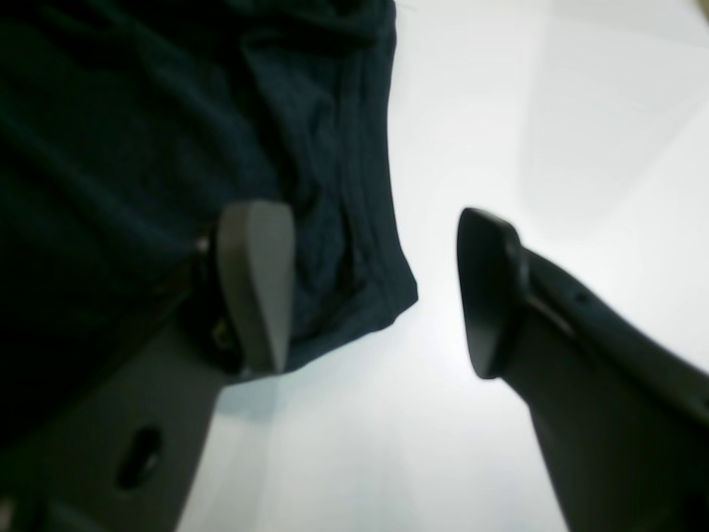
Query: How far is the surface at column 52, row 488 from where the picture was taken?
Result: Close to 5.1cm.
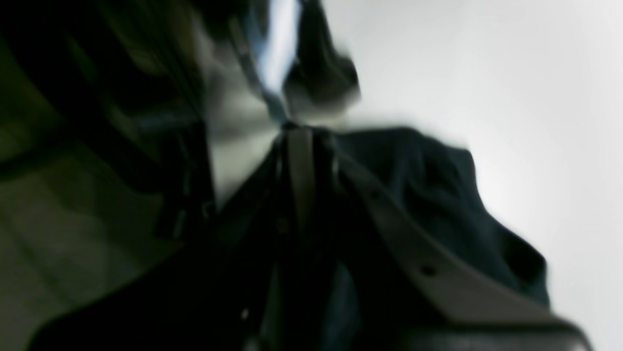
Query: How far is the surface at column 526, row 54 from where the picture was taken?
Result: Close to 27.8cm.
